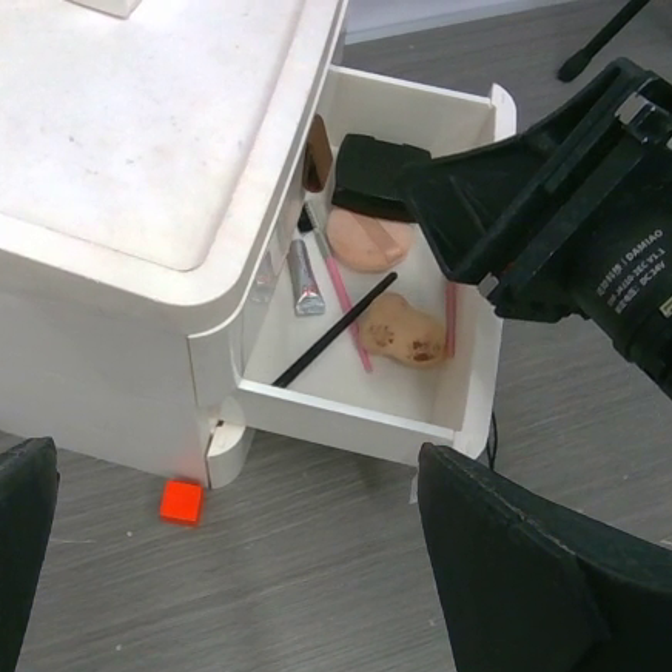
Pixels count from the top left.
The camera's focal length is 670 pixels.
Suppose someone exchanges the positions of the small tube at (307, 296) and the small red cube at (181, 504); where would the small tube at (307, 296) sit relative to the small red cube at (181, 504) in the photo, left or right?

left

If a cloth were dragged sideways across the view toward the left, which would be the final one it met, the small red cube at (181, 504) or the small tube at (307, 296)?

the small red cube

